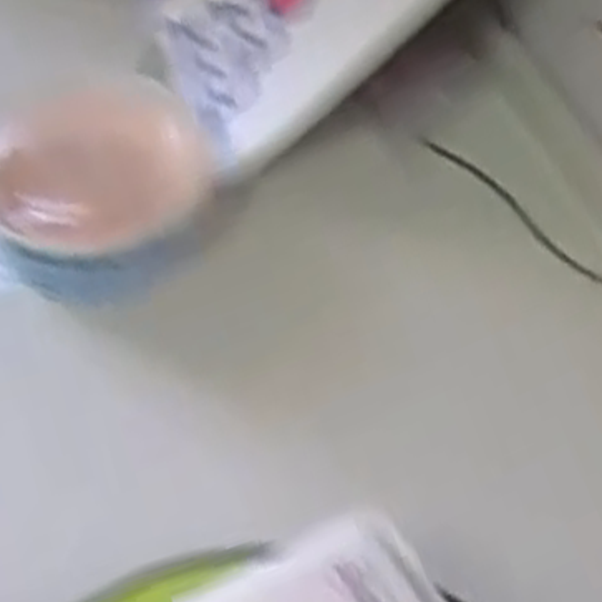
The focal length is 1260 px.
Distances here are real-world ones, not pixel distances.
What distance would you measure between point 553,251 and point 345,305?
0.146 m

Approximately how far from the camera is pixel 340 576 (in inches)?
22.68

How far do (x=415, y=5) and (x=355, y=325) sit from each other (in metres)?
0.220

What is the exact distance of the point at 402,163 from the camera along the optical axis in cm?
86.6

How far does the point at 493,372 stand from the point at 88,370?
275mm

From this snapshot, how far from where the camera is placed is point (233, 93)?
92.7 cm

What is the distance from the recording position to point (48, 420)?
83.8cm

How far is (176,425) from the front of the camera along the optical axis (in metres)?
0.852

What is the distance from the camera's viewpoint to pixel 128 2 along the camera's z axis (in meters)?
1.027

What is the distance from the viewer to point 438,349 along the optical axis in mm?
871

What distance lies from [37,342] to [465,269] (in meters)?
0.291

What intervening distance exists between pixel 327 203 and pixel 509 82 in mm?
153

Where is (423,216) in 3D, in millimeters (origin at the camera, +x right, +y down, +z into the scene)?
(85, -58, 863)

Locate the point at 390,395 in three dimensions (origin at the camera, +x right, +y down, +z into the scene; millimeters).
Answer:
(63, 66, 880)

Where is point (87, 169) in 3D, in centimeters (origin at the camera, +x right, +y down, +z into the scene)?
(-14.2, -8.7, 83.5)

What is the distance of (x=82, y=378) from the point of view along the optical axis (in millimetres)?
836

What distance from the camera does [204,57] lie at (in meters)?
0.955
